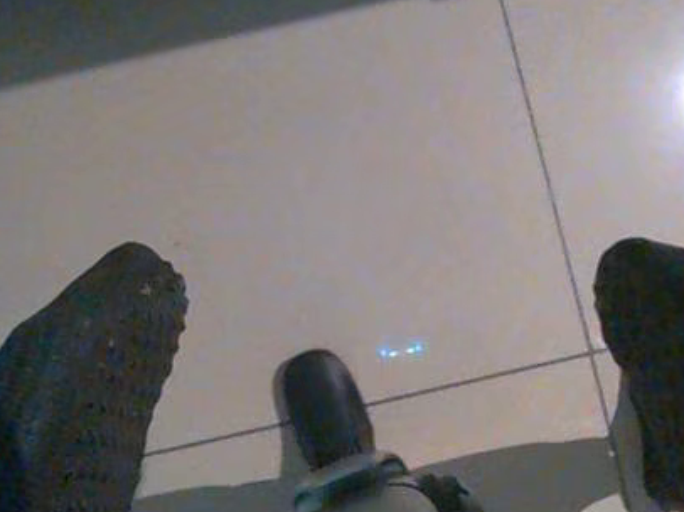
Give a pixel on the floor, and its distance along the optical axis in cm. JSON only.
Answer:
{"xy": [287, 162], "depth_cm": 66.8}

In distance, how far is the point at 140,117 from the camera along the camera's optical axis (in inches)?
26.29

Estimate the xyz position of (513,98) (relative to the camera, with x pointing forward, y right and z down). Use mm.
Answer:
(667, 167, -155)

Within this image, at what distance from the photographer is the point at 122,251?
0.097m

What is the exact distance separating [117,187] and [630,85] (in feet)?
1.699

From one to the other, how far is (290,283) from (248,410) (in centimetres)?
12.9

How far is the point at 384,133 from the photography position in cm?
66.8

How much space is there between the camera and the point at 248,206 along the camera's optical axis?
0.668 meters

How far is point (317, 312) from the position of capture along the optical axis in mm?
667

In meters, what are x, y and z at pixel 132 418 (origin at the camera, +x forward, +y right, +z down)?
(0.086, -0.026, 0.020)

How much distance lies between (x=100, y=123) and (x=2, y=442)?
65.9cm

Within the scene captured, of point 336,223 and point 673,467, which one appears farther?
point 336,223

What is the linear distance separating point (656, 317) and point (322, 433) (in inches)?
22.18

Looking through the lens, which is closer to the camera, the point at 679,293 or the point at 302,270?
the point at 679,293

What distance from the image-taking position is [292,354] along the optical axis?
0.666 metres

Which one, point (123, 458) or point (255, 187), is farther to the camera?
point (255, 187)

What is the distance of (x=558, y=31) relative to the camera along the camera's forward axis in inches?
26.33

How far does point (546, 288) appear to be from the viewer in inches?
26.20
